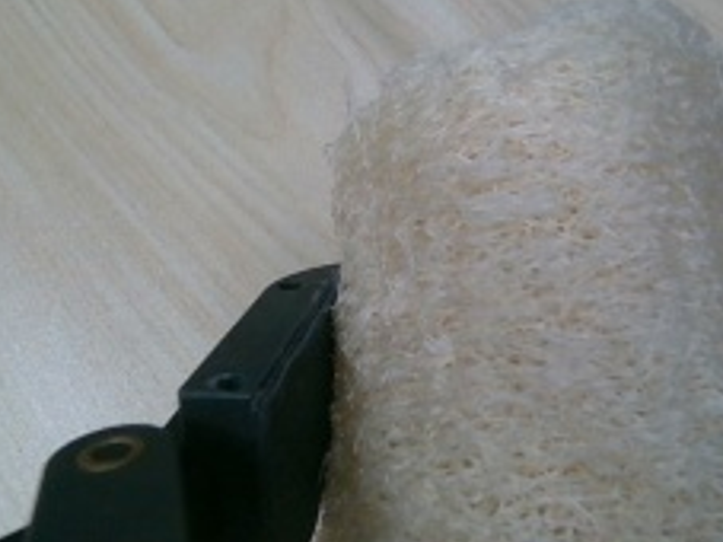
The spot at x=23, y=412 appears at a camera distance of 14.0 cm.
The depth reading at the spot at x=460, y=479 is 6.6 cm.
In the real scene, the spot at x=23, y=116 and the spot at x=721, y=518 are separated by 15.9 cm, point to point.
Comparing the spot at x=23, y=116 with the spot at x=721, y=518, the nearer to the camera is the spot at x=721, y=518.
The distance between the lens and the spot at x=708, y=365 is 6.5 cm.
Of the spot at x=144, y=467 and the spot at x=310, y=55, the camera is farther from the spot at x=310, y=55.
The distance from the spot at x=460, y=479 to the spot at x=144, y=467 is 2.9 cm.
